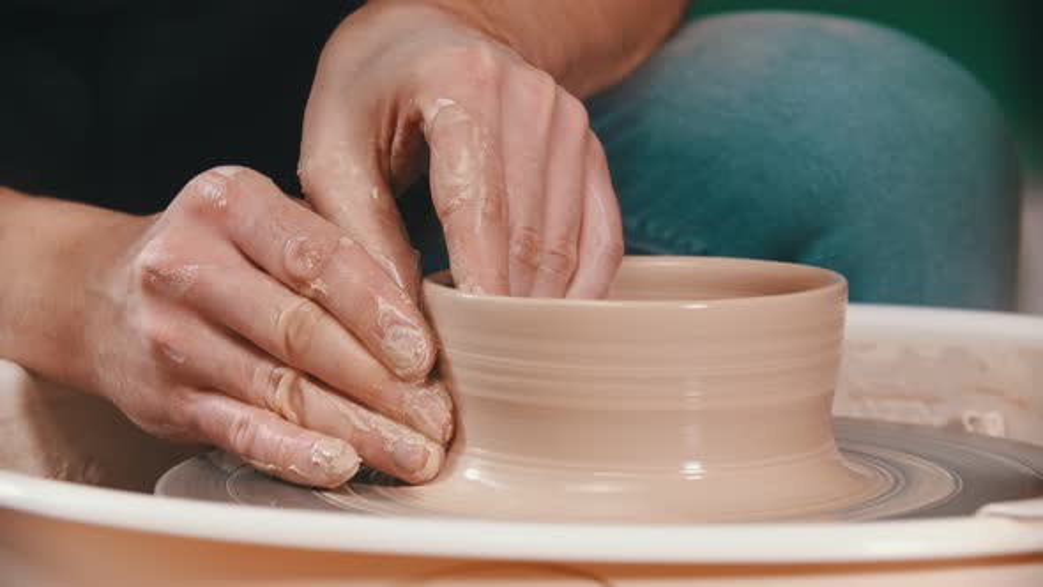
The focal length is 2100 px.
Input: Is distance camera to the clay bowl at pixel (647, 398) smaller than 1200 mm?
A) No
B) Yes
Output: B
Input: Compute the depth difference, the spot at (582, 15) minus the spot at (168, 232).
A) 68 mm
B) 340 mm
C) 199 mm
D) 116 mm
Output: B
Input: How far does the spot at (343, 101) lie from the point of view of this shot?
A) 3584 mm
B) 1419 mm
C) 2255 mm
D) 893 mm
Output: D
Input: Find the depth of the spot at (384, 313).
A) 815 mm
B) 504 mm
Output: A
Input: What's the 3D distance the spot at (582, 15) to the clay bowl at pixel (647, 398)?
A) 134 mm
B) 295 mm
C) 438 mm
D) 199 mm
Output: C
